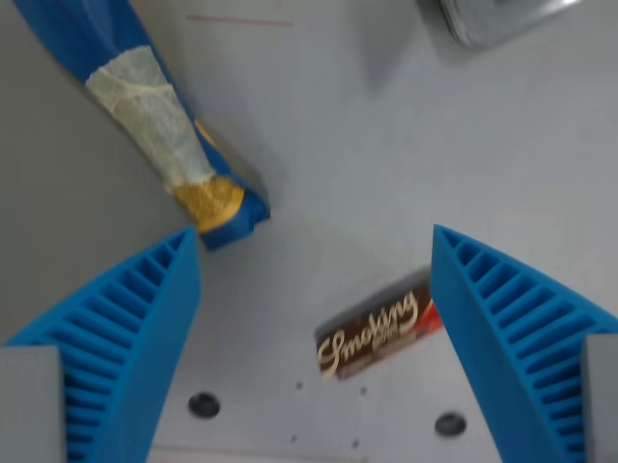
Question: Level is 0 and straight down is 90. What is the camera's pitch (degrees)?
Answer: 69 degrees

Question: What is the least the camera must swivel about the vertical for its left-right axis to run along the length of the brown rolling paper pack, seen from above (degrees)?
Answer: 33 degrees

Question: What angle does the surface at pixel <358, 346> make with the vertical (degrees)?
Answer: 37 degrees

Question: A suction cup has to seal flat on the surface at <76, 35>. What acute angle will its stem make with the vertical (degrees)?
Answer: 21 degrees

